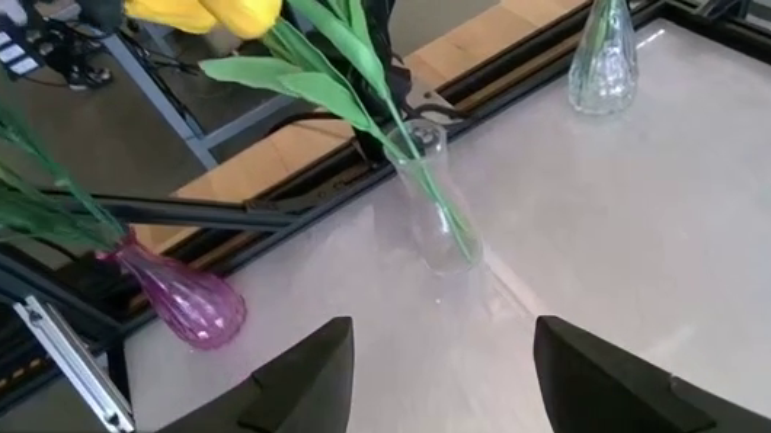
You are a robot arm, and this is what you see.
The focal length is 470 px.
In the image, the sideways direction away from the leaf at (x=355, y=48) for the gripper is right.
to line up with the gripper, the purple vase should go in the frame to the right.
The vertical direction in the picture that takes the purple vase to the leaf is up.
